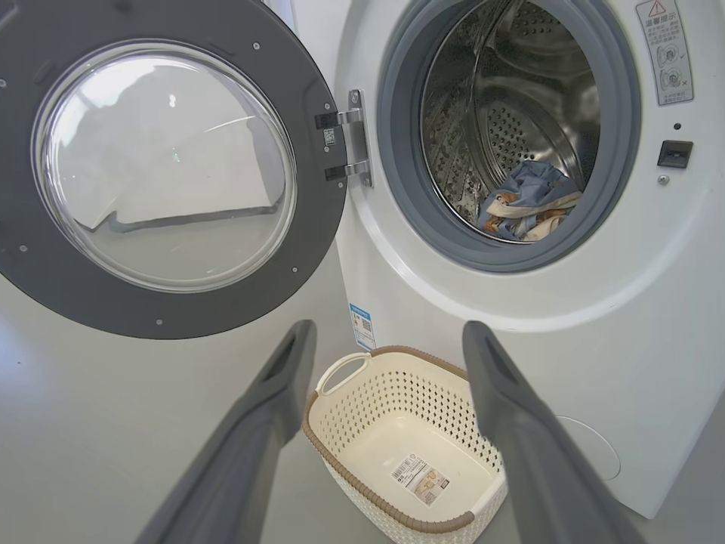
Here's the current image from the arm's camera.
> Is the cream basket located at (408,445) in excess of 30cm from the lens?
yes
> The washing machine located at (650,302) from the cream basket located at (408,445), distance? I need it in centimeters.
39.9cm
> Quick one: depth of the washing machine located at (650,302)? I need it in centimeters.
32.3cm
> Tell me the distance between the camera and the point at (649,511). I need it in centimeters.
41.2cm
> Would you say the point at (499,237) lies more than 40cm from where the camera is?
yes
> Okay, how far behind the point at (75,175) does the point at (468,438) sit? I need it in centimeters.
16.6cm
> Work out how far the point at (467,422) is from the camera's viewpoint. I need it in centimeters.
54.1cm
